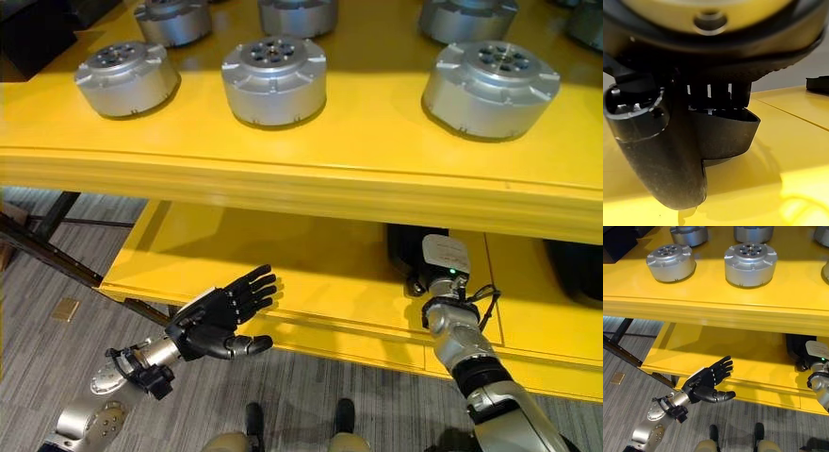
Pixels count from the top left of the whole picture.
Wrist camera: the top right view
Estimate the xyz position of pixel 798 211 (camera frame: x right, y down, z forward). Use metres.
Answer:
(0.050, 0.061, 0.090)

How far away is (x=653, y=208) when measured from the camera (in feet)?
0.312

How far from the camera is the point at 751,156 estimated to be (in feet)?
0.462

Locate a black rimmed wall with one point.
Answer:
(727,132)

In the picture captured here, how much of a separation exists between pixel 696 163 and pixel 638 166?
0.026 metres

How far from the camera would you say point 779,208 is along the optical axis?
9.2 cm

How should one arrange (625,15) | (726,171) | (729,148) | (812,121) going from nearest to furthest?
(625,15) → (729,148) → (726,171) → (812,121)

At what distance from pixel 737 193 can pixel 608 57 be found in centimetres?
11.1

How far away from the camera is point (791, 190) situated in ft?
0.343

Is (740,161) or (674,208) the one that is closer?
(674,208)

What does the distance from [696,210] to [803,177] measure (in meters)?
0.085

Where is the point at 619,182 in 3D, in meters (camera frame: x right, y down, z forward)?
(-0.090, 0.065, 0.122)

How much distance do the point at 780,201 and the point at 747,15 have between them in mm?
108

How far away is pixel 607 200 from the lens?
0.106 metres

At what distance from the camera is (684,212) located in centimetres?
9.0

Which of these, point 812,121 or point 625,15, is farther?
point 812,121

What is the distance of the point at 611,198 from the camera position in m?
0.107

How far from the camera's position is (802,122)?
0.672ft
